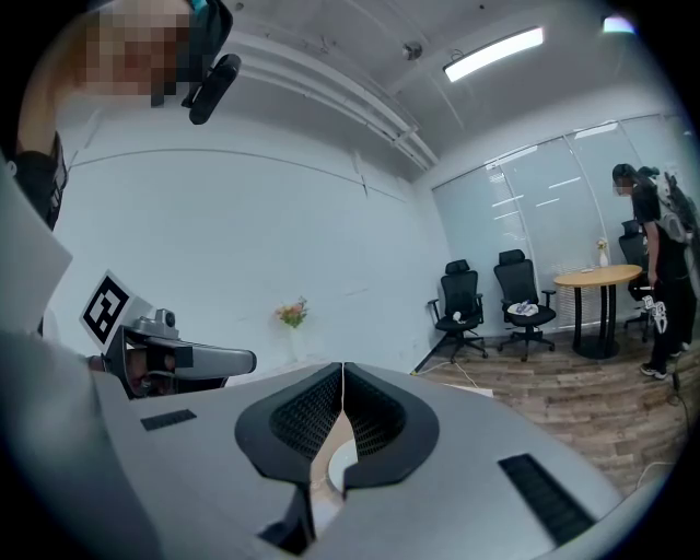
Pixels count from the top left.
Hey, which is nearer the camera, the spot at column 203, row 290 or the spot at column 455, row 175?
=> the spot at column 203, row 290
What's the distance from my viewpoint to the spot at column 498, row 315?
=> ~174.7 centimetres
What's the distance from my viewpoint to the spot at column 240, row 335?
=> ~74.8 centimetres
